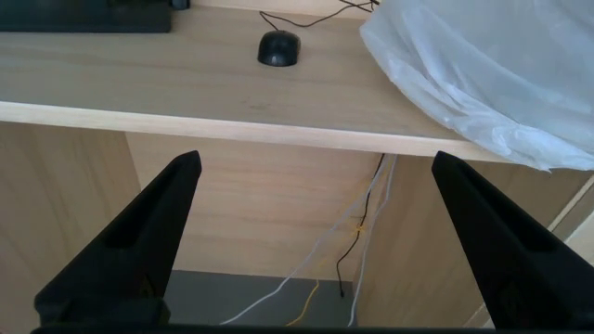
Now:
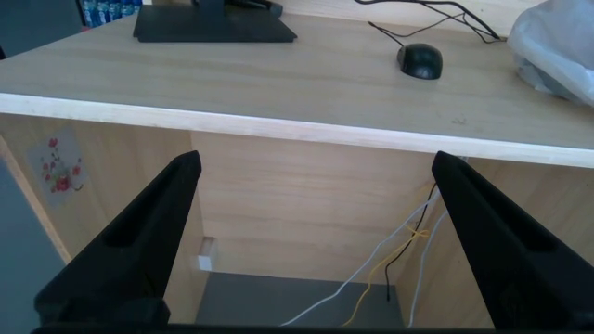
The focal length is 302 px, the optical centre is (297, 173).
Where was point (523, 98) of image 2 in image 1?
[365, 84]
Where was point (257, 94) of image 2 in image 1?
[59, 80]
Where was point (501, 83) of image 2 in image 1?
[359, 70]
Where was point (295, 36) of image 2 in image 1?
[171, 26]
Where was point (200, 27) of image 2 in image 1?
[68, 17]
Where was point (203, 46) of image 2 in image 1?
[60, 36]
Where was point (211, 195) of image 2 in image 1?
hidden
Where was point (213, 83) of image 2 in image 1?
[24, 70]
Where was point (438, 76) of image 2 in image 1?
[294, 63]
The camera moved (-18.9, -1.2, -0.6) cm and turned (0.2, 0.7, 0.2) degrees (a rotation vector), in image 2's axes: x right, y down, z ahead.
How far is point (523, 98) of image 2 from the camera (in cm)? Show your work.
In image 1: (365, 84)
Lens distortion: small
Without the rotation = (365, 84) rotated by (-0.2, -0.7, -0.2) degrees = (361, 85)
Parallax in x = 361 − 523 = -162 px
Pixels from centre = 361 − 297 = 64 px
Depth = (focal length × move right − pixels from centre × move ahead) ÷ parallax = (302 × (-18.9) − 64 × (-0.6)) ÷ (-162) = (-5707.8 − (-38.4)) ÷ (-162) = -5669.4 ÷ (-162) = 35.0 cm
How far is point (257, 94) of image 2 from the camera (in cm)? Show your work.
In image 1: (59, 80)
Lens distortion: small
Without the rotation = (59, 80) rotated by (-0.2, -0.7, -0.2) degrees = (53, 81)
Parallax in x = 53 − 257 = -204 px
Pixels from centre = 53 − 297 = -244 px
Depth = (focal length × move right − pixels from centre × move ahead) ÷ parallax = (302 × (-18.9) − (-244) × (-0.6)) ÷ (-204) = (-5707.8 − 146.4) ÷ (-204) = -5854.2 ÷ (-204) = 28.7 cm
